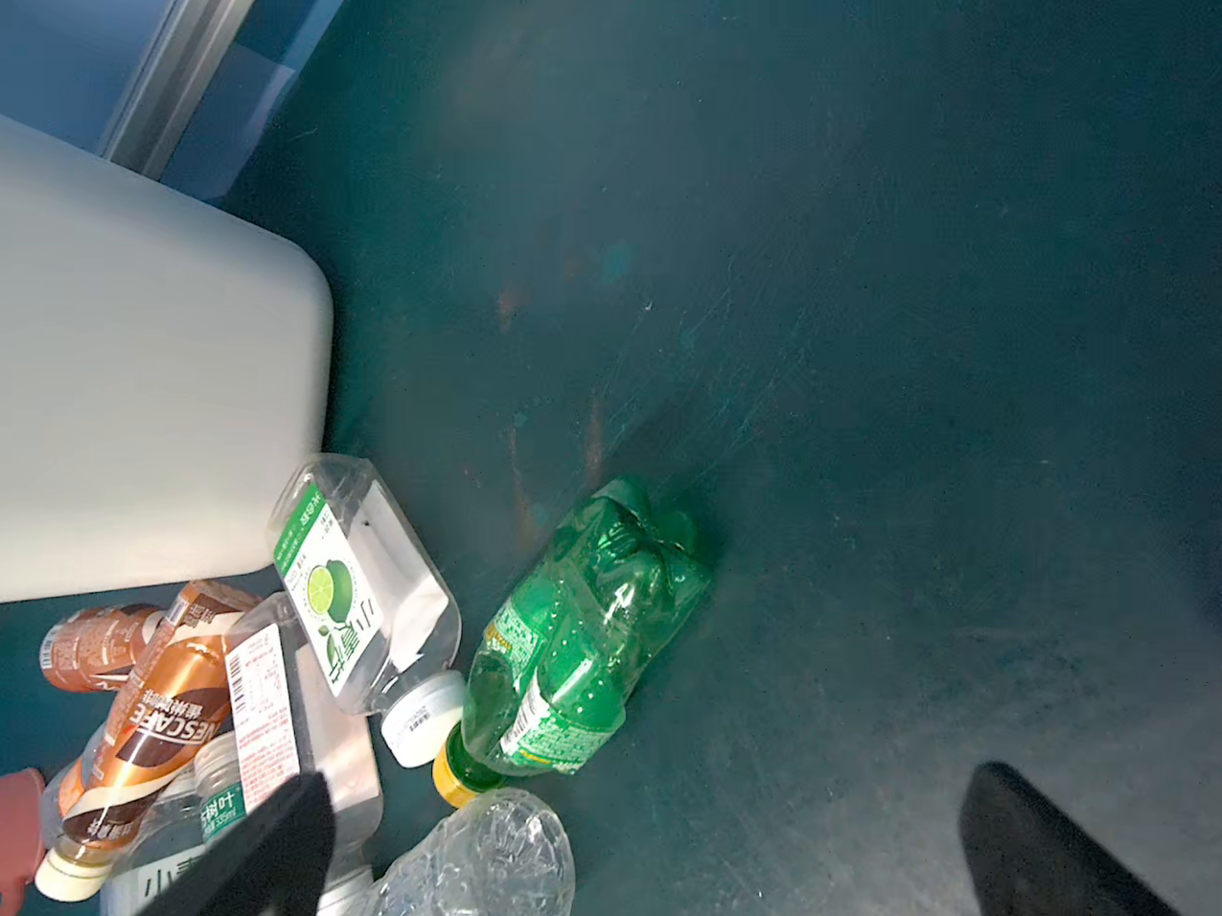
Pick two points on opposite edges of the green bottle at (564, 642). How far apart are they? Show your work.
True span ≈ 6.4 cm
Edge pixels: (504, 601), (635, 690)
Apparent span = sqrt((635 - 504)^2 + (690 - 601)^2) = 158 px
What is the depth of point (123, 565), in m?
0.321
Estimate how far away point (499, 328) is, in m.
0.333
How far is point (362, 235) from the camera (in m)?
0.410
